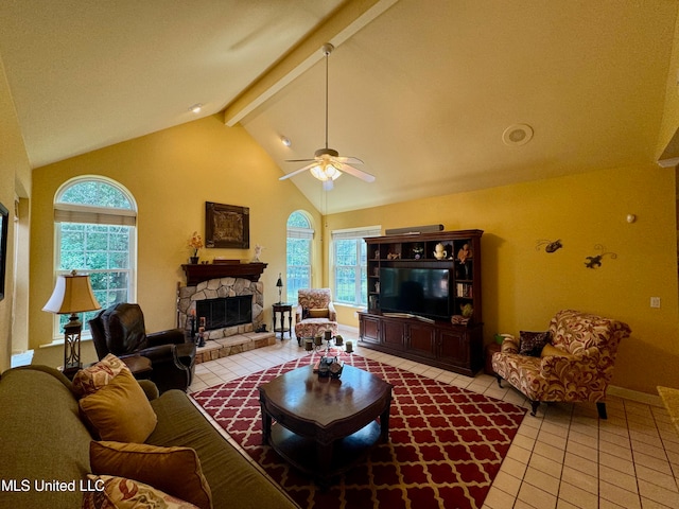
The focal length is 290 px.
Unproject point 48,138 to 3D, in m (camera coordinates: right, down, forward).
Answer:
(-2.89, -1.15, 2.84)

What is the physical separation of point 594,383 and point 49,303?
5.23 metres

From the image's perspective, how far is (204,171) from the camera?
496 centimetres

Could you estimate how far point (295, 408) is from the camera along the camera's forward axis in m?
2.13

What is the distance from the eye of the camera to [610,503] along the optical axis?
188 centimetres

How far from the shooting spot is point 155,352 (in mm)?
3033

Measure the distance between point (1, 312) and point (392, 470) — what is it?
320 cm

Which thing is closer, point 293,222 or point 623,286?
point 623,286

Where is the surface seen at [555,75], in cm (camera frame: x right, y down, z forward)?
(209, -173, 276)

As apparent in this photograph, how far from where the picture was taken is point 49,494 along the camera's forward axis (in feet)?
2.71

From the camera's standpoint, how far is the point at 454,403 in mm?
3146

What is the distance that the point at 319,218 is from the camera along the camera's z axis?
6.81 m

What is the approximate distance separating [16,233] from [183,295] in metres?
2.00

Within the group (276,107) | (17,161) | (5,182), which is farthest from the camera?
(276,107)

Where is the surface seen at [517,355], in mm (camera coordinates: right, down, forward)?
(2076, 1183, 3338)

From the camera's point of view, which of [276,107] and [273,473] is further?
[276,107]

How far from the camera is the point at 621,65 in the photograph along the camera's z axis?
2.53m

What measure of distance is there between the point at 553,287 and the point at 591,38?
2698 millimetres

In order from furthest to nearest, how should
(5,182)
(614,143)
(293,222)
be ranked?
1. (293,222)
2. (614,143)
3. (5,182)

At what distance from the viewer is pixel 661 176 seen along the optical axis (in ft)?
10.1

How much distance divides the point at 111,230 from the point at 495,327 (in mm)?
5814

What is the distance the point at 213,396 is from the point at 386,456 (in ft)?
6.80

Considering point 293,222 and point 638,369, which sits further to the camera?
point 293,222
